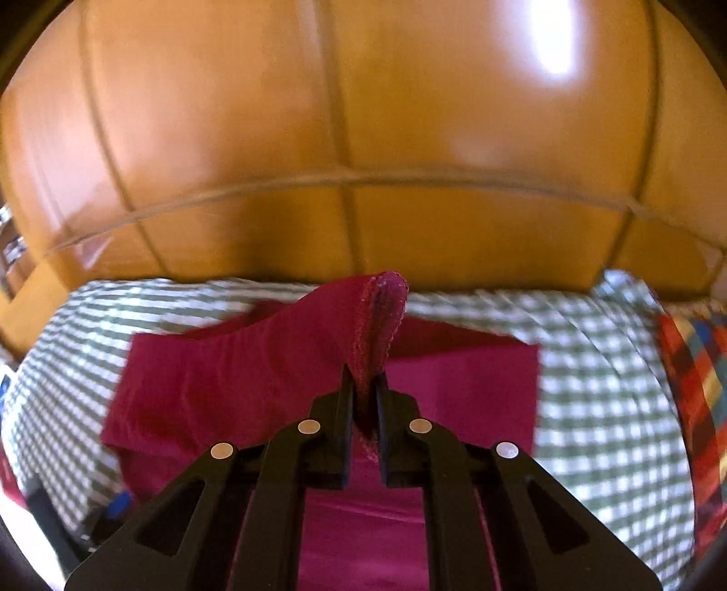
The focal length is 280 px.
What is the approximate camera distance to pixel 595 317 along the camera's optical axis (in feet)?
0.849

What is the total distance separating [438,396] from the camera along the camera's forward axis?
20.9cm

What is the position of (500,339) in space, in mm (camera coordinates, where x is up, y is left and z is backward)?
(-33, -131, -245)

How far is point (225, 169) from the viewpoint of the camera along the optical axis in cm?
29.1

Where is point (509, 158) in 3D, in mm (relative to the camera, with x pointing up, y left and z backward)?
(151, -151, -234)

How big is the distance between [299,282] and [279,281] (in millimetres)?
33

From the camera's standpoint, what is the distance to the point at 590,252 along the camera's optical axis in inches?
11.33

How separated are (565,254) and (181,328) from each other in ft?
1.699

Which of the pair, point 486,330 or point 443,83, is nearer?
point 443,83

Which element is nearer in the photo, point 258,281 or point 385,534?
point 385,534

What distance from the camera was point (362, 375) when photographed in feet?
0.335

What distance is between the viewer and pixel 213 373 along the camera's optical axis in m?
0.250

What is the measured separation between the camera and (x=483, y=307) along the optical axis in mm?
300

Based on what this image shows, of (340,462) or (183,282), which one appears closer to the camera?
(340,462)

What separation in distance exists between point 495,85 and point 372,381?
0.273m

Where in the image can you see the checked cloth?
(604, 408)

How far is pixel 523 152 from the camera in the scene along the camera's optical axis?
0.226 m

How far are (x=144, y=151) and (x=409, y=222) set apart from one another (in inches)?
15.37
